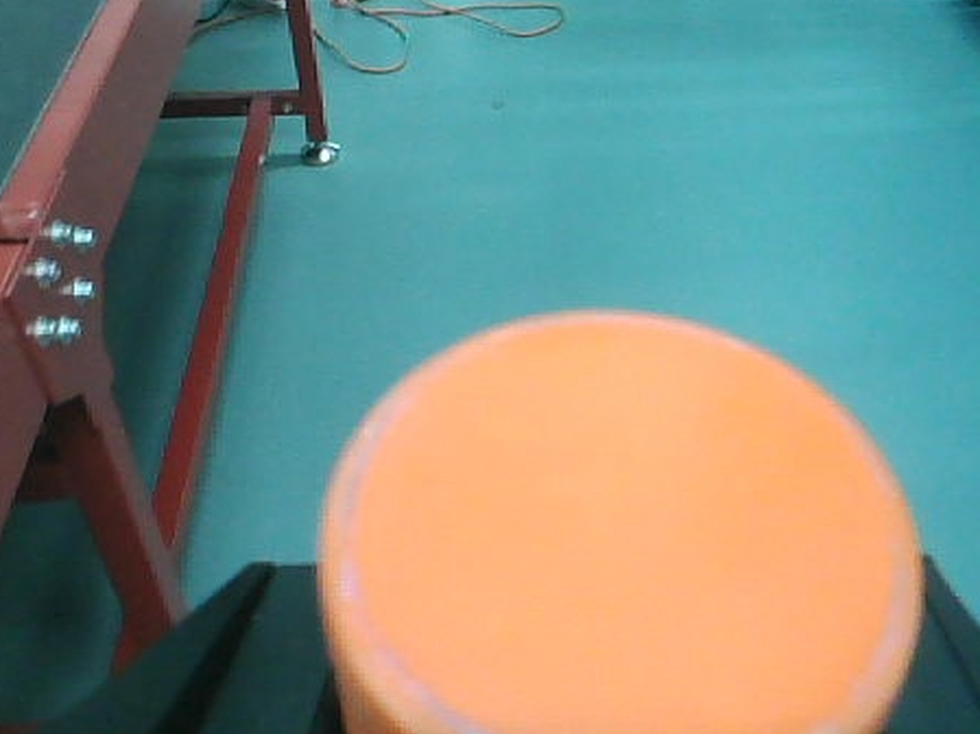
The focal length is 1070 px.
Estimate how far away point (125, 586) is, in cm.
95.7
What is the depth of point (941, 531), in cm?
148.3
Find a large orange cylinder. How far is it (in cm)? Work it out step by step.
Pixel: (618, 521)
Endpoints: (321, 602), (922, 602)
Apparent span = 922 − 321 = 601 px
Real span ≈ 4.6 cm
Depth = focal length × real span / apparent span = 1070 × 4.6 / 601 = 8.2 cm
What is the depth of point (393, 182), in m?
2.151
